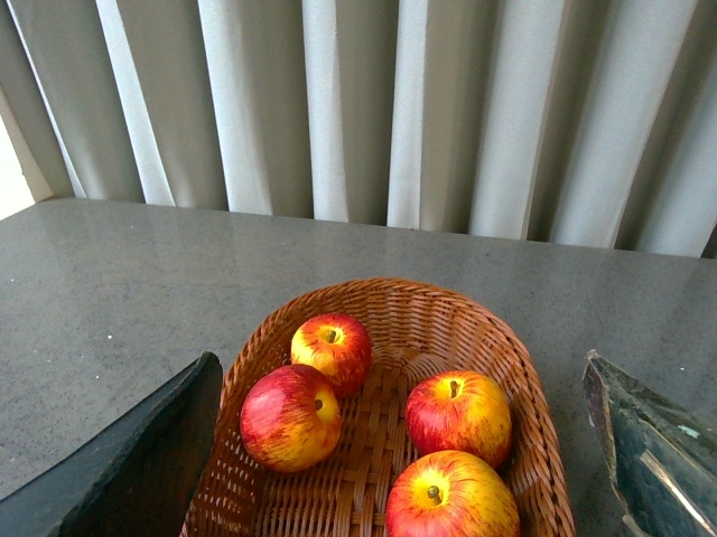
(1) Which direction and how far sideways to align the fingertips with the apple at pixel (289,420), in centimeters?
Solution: 5.3 cm to the left
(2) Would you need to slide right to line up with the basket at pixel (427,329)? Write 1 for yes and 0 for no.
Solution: 1
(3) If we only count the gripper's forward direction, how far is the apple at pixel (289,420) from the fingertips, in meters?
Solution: 0.127 m
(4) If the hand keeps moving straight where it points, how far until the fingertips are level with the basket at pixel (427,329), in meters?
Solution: 0.279 m
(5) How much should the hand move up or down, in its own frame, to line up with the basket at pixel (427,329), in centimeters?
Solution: 20.1 cm down
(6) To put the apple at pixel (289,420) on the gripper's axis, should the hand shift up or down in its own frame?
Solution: down
